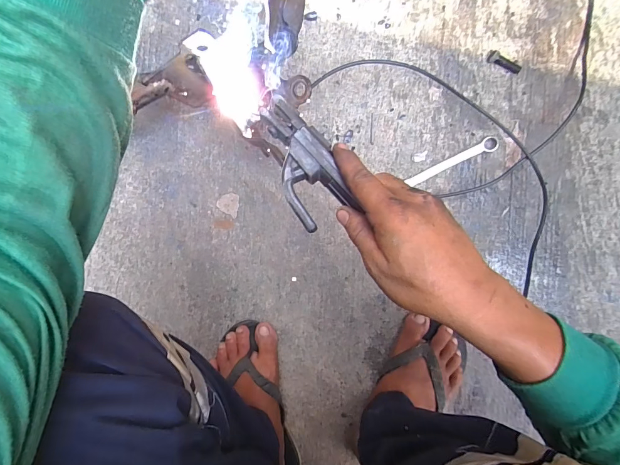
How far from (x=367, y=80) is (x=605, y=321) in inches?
19.70

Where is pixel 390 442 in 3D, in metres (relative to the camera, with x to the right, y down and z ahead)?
(0.082, 0.215, 0.385)

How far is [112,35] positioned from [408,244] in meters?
0.224

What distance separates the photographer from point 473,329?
254 mm

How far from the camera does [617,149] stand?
0.541 meters

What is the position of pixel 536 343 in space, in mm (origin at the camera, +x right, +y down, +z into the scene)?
(149, 73, 250)

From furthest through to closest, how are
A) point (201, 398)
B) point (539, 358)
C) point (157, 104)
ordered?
point (157, 104)
point (201, 398)
point (539, 358)

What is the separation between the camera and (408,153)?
525 mm

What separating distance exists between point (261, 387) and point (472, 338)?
13.05 inches

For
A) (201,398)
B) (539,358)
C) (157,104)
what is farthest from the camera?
(157,104)

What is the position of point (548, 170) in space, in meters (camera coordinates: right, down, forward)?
(0.350, -0.093, 0.542)

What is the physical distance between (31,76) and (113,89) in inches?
1.47

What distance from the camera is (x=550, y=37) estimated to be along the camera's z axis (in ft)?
1.720

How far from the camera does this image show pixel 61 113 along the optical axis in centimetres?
16.9

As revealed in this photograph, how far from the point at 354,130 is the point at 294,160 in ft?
0.789

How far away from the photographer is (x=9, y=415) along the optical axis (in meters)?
0.141

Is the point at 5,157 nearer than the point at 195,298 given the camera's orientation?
Yes

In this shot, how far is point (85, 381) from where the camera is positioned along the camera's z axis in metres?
0.202

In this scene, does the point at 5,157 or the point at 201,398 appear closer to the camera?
the point at 5,157

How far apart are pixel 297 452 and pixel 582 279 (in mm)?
498

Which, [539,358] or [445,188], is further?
[445,188]

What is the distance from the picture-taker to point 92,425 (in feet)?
0.659

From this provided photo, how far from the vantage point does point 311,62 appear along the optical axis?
0.508 m
